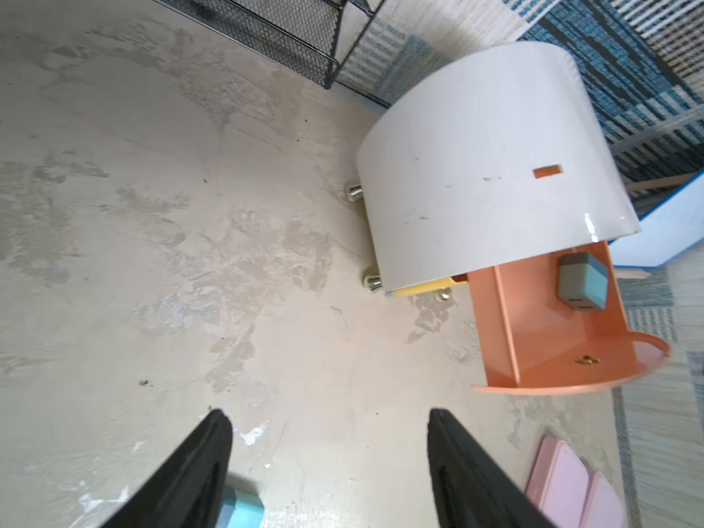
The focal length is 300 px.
What advance is still needed to bring the fingertips level with the pulled-out peach-orange drawer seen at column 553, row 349?
Options: 0.265 m | 0.153 m | 0.088 m
-> 0.153 m
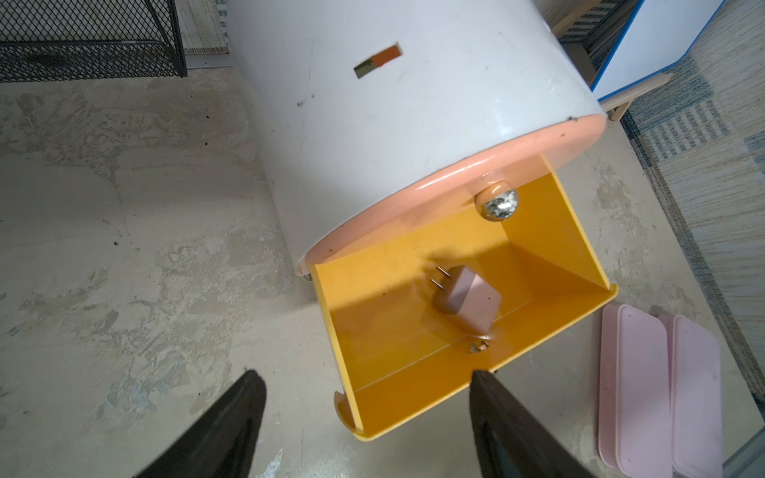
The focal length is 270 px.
What advance is still needed to bring the fingertips level with the pale pink plug?
Options: 0.124 m | 0.238 m | 0.065 m
-> 0.124 m
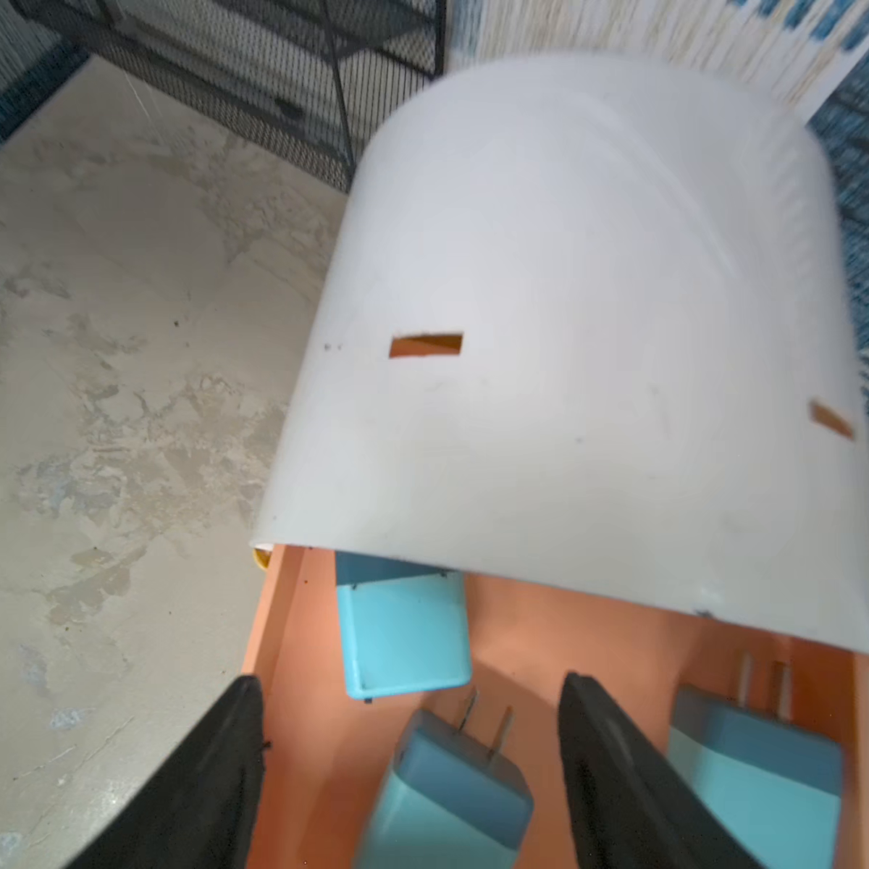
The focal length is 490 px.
What advance is still needed to bring the fingertips level with the pulled-out peach-orange drawer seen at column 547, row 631?
Options: 0.040 m | 0.068 m
-> 0.068 m
